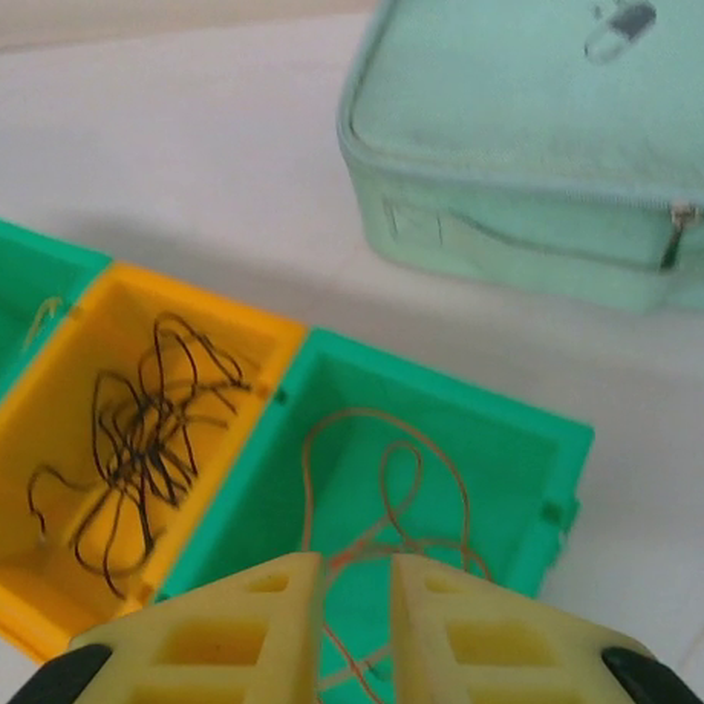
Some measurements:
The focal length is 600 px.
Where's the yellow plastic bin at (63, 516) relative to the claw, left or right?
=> left
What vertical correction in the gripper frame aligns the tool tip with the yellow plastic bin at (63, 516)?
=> down: 14.0 cm
